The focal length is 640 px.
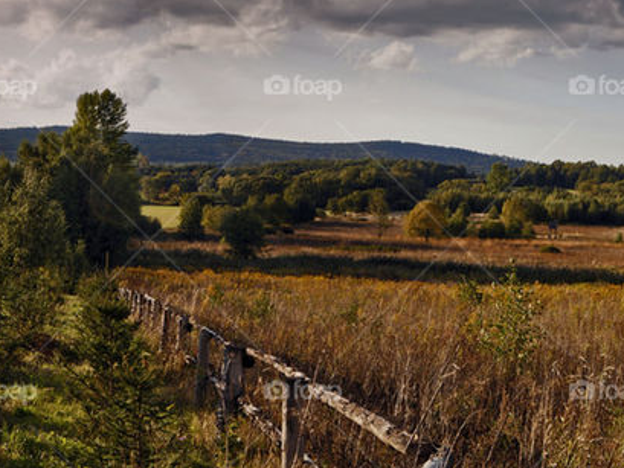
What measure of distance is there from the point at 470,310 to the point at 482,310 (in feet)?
4.43

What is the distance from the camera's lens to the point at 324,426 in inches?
240

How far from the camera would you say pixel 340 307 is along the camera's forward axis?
11.9 meters

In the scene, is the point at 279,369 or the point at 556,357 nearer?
the point at 279,369

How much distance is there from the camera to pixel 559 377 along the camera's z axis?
22.6ft

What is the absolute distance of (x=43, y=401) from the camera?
28.1 ft

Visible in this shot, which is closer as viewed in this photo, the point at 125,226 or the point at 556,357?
the point at 556,357

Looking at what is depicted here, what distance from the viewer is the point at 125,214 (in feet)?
150

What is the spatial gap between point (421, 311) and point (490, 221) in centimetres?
7001

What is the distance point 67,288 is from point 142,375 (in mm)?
16841

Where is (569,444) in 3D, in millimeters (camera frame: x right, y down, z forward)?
(1796, 1475, 4646)

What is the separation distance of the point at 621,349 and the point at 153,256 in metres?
45.0

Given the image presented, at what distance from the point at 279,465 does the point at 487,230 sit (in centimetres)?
7351

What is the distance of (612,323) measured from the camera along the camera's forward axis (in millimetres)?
9512

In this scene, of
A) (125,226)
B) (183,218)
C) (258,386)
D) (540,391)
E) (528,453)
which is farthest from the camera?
(183,218)

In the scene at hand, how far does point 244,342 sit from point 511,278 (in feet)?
13.4

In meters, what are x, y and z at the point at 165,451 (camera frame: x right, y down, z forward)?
(-0.88, 1.31, 3.81)

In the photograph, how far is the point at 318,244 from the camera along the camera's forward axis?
62.6 metres

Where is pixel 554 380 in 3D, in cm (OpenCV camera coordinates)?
(232, 141, 636)

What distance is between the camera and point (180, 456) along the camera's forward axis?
3564 millimetres

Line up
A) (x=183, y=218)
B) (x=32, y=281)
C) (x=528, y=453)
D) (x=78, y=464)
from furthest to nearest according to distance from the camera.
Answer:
(x=183, y=218), (x=32, y=281), (x=528, y=453), (x=78, y=464)

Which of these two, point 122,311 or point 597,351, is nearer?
point 122,311

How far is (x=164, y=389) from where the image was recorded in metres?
8.97
